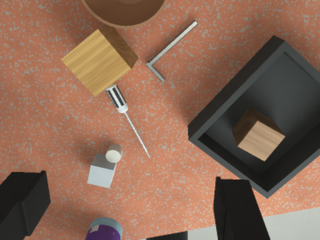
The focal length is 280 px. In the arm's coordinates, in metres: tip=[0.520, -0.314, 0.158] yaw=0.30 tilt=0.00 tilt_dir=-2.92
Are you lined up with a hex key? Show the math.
Hex key: pixel (167, 49)
Going straight down, the gripper lands at: (164, 52)
Gap right in the image ~ 0.002 m
Gap up in the image ~ 0.004 m
Image right, in the arm's axes = (cos(yaw), sin(yaw)) = (cos(0.30), sin(0.30)) = (0.955, 0.296)
Image up, in the arm's axes = (-sin(yaw), cos(yaw)) = (-0.296, 0.955)
Move = gap right * image right + gap up * image up = 0.002 * (0.955, 0.296) + 0.004 * (-0.296, 0.955) = (0.001, 0.004) m
Goal = tip + move = (0.520, -0.314) + (0.001, 0.004) = (0.521, -0.310) m
Distance to move = sqrt(0.001**2 + 0.004**2) = 0.004 m
Lined up (within 0.02 m)? 0.004 < 0.02, so yes
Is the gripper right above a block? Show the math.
Block: pixel (100, 59)
Going straight down, the gripper lands at: (164, 52)
Gap right in the image ~ -0.067 m
Gap up in the image ~ 0.001 m
Image right, in the arm's axes = (cos(yaw), sin(yaw)) = (cos(0.30), sin(0.30)) = (0.955, 0.296)
Image up, in the arm's axes = (-sin(yaw), cos(yaw)) = (-0.296, 0.955)
Move = gap right * image right + gap up * image up = -0.067 * (0.955, 0.296) + 0.001 * (-0.296, 0.955) = (-0.064, -0.019) m
Goal = tip + move = (0.520, -0.314) + (-0.064, -0.019) = (0.456, -0.333) m
Distance to move = sqrt((-0.064)**2 + (-0.019)**2) = 0.067 m
Lined up (within 0.02 m)? 0.067 >= 0.02, so no
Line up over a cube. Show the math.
Cube: pixel (257, 133)
Going straight down, the gripper lands at: (164, 52)
Gap right in the image ~ 0.115 m
Gap up in the image ~ -0.088 m
Image right, in the arm's axes = (cos(yaw), sin(yaw)) = (cos(0.30), sin(0.30)) = (0.955, 0.296)
Image up, in the arm's axes = (-sin(yaw), cos(yaw)) = (-0.296, 0.955)
Move = gap right * image right + gap up * image up = 0.115 * (0.955, 0.296) + (-0.088) * (-0.296, 0.955) = (0.136, -0.050) m
Goal = tip + move = (0.520, -0.314) + (0.136, -0.050) = (0.656, -0.364) m
Distance to move = sqrt(0.136**2 + (-0.050)**2) = 0.145 m
Lined up before moving (within 0.02 m)? 0.145 >= 0.02, so no
